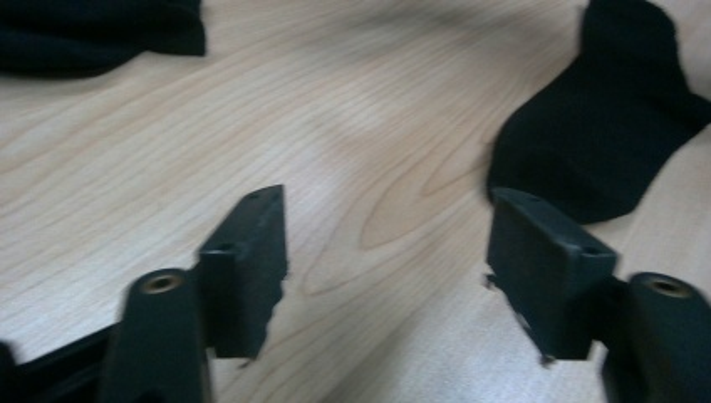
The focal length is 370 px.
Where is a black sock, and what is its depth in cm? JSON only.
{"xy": [586, 145], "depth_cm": 19.1}
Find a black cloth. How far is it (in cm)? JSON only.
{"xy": [69, 37], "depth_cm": 15.8}
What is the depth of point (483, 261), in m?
0.14
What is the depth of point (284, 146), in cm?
16.2
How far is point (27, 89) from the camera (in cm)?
15.5
